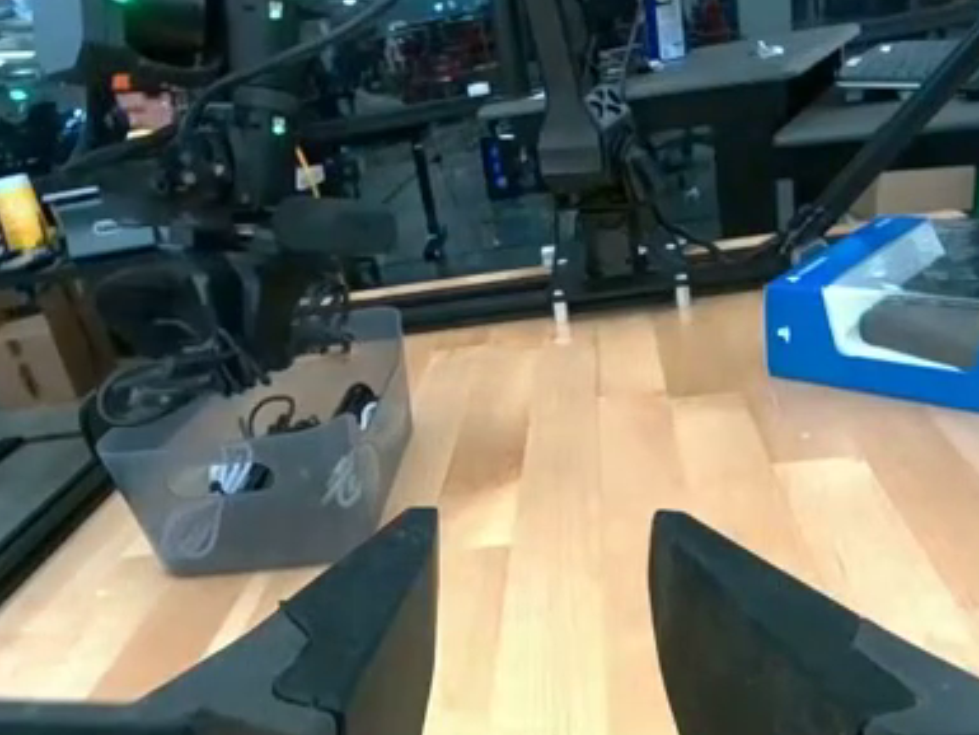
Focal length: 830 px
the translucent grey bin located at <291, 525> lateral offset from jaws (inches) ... left: 4
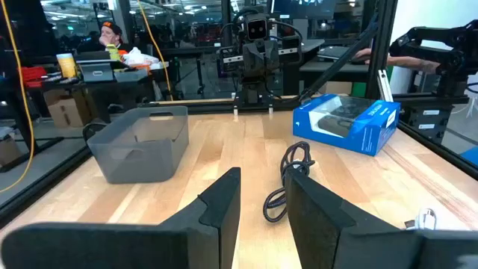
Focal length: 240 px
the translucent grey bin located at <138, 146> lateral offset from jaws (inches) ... left: 7
